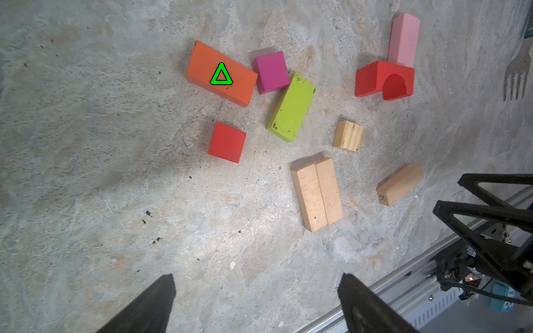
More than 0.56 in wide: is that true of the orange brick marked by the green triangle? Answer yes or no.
yes

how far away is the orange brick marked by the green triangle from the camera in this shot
7 in

